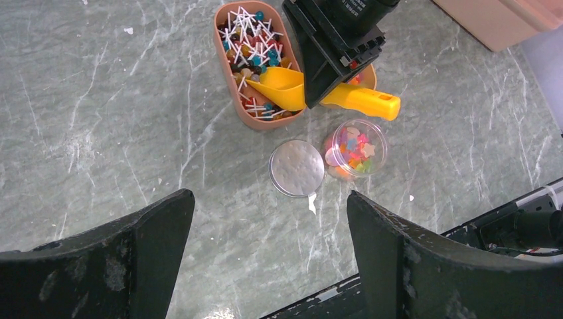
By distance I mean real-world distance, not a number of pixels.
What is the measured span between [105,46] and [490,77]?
0.709m

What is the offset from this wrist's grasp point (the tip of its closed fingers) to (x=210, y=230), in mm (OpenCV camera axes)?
(-88, 74, 231)

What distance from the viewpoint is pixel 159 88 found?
15.81 inches

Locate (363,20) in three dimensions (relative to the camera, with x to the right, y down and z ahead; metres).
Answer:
(0.078, -0.131, 0.267)

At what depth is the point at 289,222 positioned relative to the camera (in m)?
0.411

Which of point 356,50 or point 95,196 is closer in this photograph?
point 356,50

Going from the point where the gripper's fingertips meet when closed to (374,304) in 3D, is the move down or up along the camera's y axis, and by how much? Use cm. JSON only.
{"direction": "down", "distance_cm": 3.6}

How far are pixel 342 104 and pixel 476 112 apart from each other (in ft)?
1.264

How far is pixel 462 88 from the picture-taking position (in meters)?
0.561

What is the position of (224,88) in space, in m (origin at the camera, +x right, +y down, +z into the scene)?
(-0.085, -0.109, 0.427)

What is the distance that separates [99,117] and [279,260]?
307 mm

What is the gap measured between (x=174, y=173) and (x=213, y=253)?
0.388 ft

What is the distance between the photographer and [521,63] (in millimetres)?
628

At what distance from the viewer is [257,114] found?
0.418m

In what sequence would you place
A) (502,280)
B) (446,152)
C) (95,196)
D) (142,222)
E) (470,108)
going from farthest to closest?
(470,108) → (446,152) → (95,196) → (142,222) → (502,280)

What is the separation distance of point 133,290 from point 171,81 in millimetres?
370

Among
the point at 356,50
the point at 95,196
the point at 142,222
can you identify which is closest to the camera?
the point at 142,222

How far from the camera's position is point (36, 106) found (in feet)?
1.165

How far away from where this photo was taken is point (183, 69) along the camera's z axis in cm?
41.7

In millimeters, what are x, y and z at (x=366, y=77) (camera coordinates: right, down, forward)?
(139, -137, 466)

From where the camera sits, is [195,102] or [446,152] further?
[446,152]

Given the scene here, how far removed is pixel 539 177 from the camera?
0.566 m

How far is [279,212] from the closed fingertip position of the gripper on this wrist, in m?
0.267

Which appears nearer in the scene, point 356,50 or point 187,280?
point 356,50

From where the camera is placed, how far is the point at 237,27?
42.0cm

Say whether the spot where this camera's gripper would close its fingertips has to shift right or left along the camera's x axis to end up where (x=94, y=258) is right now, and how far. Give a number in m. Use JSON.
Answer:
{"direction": "left", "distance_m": 0.040}

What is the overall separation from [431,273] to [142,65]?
0.438 m
